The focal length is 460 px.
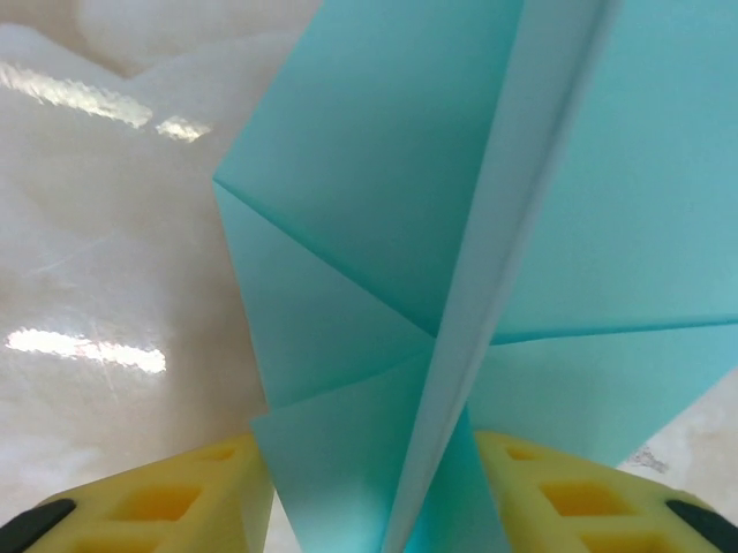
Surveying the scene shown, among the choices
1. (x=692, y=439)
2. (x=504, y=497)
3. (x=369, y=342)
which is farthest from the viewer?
(x=692, y=439)

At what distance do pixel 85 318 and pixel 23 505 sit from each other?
4.5 centimetres

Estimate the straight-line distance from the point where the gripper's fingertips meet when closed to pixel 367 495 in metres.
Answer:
0.015

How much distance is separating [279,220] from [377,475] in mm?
59

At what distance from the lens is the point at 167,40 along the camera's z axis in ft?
0.232

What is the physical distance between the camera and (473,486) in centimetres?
8.3

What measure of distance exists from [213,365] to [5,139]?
0.168 feet

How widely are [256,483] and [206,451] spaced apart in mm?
11

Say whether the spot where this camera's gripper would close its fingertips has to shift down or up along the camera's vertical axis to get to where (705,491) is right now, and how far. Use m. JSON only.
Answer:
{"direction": "down", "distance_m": 0.020}

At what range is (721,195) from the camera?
0.288ft

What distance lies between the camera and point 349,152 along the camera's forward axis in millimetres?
80

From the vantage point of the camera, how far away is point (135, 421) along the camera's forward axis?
0.090 meters

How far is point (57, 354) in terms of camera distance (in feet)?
0.275

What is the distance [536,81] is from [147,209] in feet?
0.235

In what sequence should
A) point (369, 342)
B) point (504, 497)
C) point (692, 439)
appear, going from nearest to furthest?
point (504, 497) < point (369, 342) < point (692, 439)

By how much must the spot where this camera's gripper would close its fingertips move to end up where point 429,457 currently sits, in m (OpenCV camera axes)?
(0.012, 0.002, 0.003)

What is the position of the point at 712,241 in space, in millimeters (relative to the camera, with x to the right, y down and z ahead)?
(69, -8, 91)

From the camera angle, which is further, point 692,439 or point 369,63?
point 692,439

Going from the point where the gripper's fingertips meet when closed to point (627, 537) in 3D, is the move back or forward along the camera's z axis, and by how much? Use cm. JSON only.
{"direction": "back", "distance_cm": 3.6}

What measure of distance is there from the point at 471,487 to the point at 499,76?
7.5 cm

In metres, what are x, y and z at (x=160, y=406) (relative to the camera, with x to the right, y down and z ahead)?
(-0.042, 0.025, 0.090)

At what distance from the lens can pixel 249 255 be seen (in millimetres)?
83

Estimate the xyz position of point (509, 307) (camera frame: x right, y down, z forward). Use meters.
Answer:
(0.028, 0.005, 0.091)

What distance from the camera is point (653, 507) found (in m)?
0.061

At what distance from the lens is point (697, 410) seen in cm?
10.9

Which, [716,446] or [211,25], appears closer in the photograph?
[211,25]
